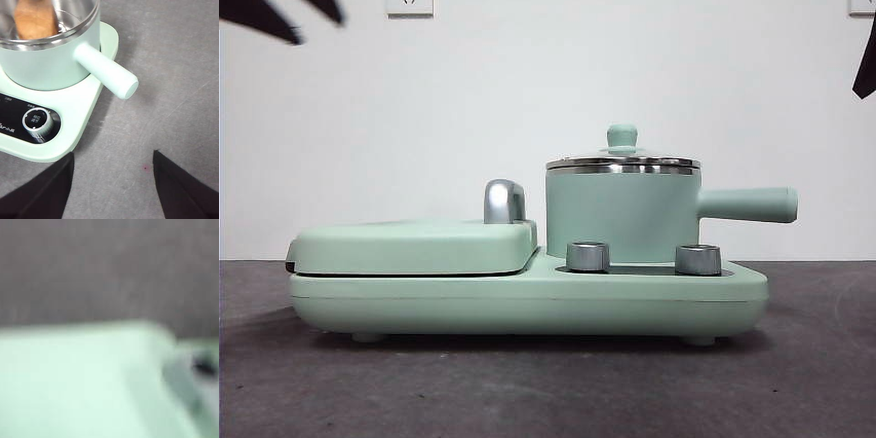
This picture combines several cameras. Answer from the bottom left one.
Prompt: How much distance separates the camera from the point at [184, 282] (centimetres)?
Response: Somewhere near 63 centimetres.

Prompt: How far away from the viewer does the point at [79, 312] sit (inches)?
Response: Estimated at 21 inches.

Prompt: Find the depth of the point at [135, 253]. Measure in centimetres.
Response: 65 centimetres from the camera.

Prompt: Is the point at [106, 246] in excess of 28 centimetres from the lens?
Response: Yep

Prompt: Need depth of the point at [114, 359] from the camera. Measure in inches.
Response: 15 inches, roughly.

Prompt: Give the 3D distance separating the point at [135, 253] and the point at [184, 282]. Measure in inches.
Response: They're about 3 inches apart.

